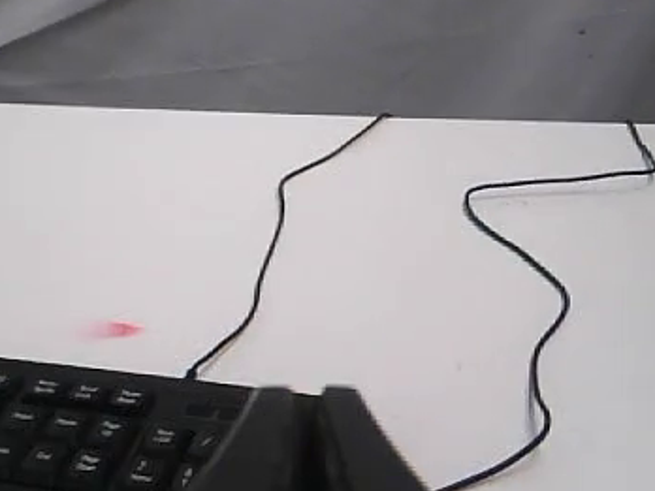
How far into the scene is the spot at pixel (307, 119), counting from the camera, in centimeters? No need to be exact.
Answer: around 71 cm
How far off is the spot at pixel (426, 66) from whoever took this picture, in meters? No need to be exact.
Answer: around 1.24 m
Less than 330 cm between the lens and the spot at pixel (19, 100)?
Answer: yes
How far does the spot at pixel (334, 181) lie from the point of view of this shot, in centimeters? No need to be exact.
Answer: around 62 cm
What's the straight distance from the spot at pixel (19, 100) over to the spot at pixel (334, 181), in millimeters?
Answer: around 884 mm
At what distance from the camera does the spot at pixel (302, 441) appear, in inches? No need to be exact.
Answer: around 4 in
